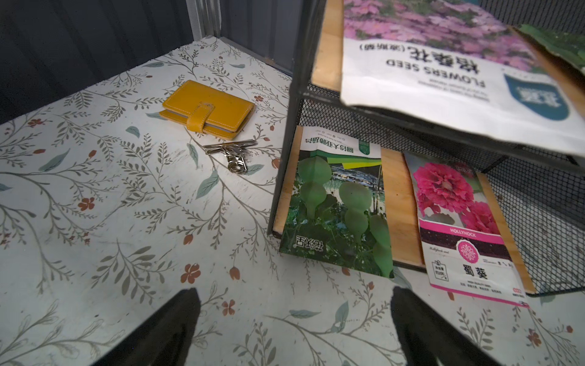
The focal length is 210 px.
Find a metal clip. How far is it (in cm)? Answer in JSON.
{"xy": [231, 152], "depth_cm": 26.4}
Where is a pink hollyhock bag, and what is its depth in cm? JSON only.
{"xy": [459, 228], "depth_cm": 24.6}
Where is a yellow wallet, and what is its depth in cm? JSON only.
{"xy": [208, 109], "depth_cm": 27.5}
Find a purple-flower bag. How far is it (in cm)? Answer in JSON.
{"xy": [443, 73], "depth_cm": 8.8}
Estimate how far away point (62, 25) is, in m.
0.277
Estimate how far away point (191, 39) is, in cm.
45.1
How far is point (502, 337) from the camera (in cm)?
20.0
